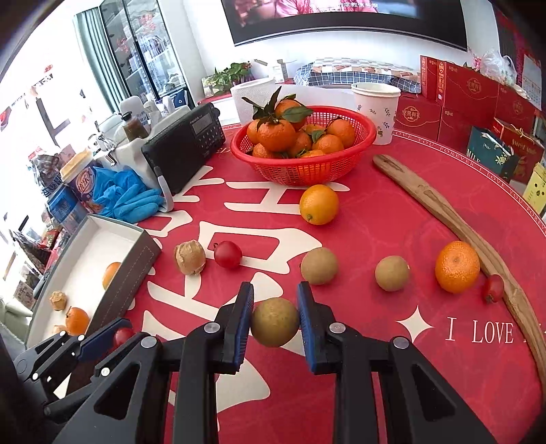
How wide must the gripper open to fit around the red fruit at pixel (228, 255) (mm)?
23 millimetres
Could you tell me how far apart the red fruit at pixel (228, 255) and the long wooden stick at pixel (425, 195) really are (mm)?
196 millimetres
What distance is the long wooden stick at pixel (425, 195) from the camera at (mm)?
169 millimetres
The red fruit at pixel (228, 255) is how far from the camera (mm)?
163 millimetres
